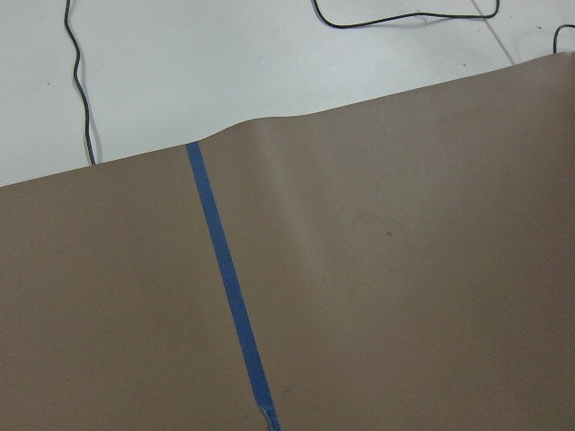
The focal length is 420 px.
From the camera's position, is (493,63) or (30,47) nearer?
(30,47)

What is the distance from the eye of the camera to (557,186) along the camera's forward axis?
0.334 m

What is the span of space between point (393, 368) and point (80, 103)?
0.417 metres

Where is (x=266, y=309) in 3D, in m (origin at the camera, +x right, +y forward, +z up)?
(-0.015, 0.284, -0.062)

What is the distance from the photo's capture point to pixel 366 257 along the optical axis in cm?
30.2

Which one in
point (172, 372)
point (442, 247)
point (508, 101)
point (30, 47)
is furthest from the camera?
point (30, 47)

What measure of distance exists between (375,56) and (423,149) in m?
0.224

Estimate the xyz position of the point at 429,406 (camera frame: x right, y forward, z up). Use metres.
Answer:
(0.091, 0.267, -0.120)

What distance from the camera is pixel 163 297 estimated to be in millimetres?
284

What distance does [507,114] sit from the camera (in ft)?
1.174

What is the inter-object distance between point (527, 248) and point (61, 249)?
1.112ft

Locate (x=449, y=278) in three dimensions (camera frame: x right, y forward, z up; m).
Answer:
(0.116, 0.300, -0.044)

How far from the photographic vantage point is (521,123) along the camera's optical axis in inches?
13.98

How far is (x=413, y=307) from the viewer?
291mm

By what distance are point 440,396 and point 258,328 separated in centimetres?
12.6

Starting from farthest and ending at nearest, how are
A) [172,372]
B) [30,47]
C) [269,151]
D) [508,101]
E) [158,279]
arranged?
[30,47], [508,101], [269,151], [158,279], [172,372]

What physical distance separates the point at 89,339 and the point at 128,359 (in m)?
0.029

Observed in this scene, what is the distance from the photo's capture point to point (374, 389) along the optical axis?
26.9cm

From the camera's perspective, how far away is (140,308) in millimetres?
281

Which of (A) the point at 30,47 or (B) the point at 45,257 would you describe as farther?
(A) the point at 30,47

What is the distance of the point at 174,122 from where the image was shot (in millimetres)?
457

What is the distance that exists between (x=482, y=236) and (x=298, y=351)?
162 millimetres
